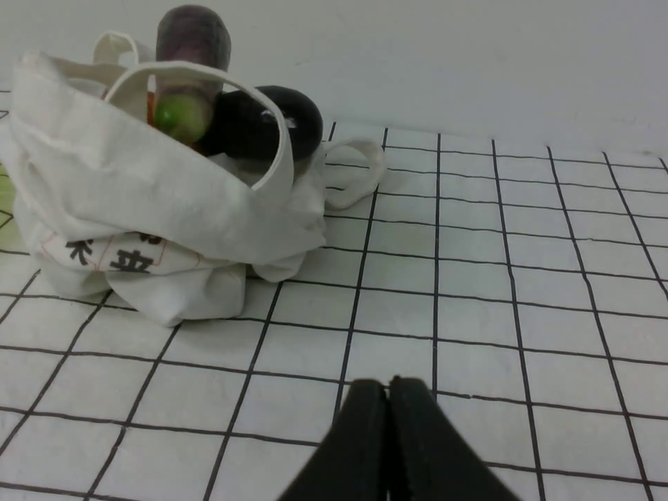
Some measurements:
### Tell me whether point (460, 33) is closer to the camera than the bag seen at (138, 202).
No

### Report the point-to-point distance between point (628, 385) and the bag seen at (138, 202). No need to be exact. Tell me briefly.
A straight line from point (628, 385) to the bag seen at (138, 202) would be 27 cm long.

### Would you say point (33, 228) lies more than 49 cm from where the camera is?
No

### From this vantage point, how far off is point (460, 77)? No need to be exact. Tell me briefly.
Point (460, 77) lies at roughly 56 cm from the camera.

### What's the z-distance of point (534, 28) from the camera? No need to be exact. Tell me briefly.
The z-distance from the camera to point (534, 28) is 53 cm.

